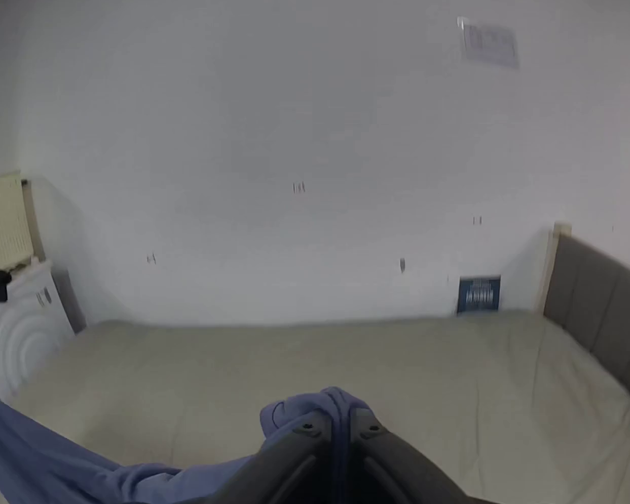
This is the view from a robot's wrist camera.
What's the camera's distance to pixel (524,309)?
95 cm
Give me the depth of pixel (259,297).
107 cm
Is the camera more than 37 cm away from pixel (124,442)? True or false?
true
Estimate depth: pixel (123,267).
110 cm
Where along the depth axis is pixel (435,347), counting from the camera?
79 cm
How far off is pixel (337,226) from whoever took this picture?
96 cm
